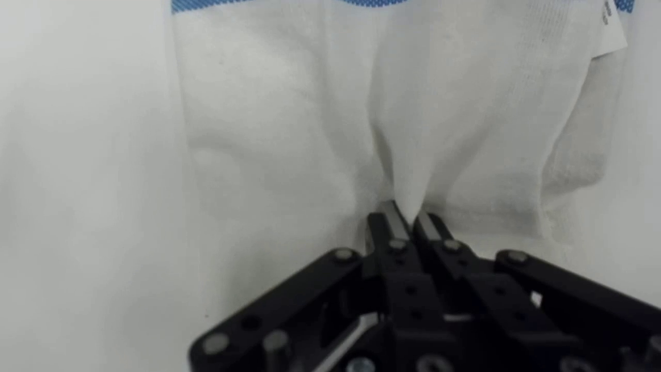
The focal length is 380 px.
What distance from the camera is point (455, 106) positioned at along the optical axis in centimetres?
15.8

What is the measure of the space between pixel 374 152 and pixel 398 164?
0.039 feet

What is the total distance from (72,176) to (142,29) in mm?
79

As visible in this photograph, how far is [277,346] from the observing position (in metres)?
0.084

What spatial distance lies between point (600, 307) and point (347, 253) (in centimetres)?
7.0

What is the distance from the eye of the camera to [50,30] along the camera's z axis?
0.598ft

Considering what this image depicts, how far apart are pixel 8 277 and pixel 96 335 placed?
0.173ft

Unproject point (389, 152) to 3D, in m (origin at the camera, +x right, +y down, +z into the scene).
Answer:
(0.024, -0.015, 0.164)

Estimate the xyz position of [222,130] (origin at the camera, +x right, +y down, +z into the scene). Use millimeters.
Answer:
(-48, -25, 165)

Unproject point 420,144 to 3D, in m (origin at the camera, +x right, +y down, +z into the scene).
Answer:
(0.036, -0.018, 0.157)

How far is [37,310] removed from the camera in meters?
0.187

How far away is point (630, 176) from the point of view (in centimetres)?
17.3

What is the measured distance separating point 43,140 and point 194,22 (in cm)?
9.8

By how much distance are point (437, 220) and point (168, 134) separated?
0.425ft

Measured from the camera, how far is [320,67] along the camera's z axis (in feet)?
0.533

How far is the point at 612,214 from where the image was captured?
176mm

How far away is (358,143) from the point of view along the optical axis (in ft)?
0.542

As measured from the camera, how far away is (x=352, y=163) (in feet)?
0.550
